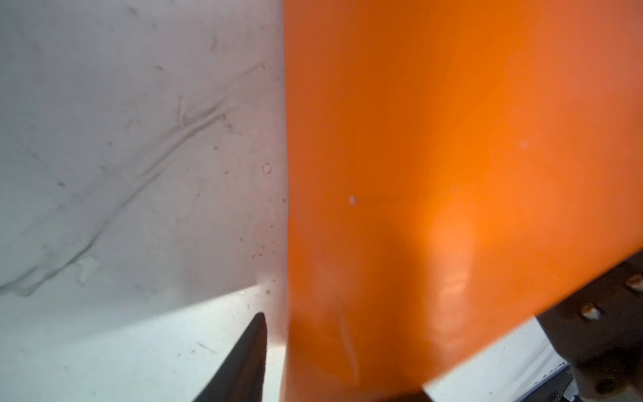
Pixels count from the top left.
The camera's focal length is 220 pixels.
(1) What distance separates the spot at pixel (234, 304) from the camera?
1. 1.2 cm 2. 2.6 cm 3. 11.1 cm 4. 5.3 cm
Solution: 3. 11.1 cm
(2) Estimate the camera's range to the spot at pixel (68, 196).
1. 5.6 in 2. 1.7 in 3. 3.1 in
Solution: 3. 3.1 in
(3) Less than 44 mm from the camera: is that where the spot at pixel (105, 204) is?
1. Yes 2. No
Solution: 2. No
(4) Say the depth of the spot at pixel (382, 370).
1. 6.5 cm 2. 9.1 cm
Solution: 1. 6.5 cm
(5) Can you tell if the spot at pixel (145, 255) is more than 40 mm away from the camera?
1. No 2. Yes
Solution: 2. Yes
